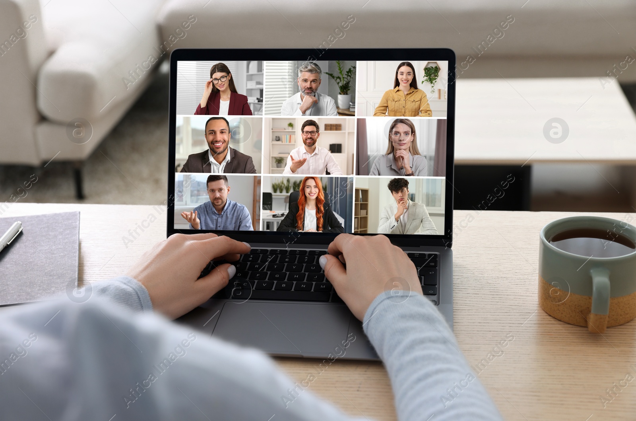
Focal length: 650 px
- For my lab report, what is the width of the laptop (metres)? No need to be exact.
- 0.35m
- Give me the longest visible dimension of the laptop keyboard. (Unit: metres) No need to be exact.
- 0.25m
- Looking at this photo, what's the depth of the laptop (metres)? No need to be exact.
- 0.77m
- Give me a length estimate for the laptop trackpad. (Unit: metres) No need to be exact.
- 0.12m
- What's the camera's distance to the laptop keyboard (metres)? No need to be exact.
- 0.69m
